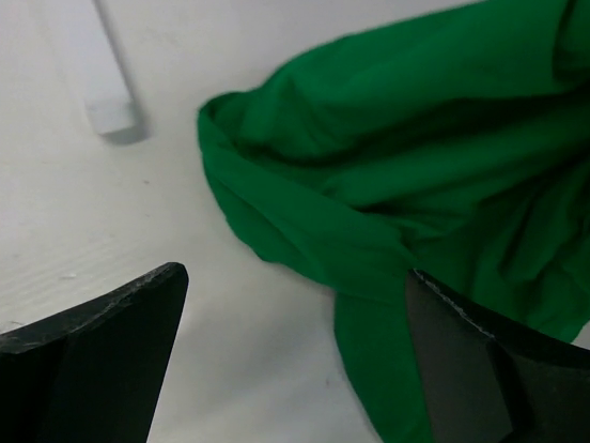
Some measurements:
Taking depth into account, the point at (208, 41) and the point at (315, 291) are 20.4 centimetres apart.
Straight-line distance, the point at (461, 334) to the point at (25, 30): 33.7 centimetres.
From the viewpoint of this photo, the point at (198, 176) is 29.2 centimetres away.
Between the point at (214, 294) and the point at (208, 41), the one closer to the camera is the point at (214, 294).
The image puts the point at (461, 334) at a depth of 9.1 centimetres.
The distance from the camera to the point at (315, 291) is 28.8 centimetres.
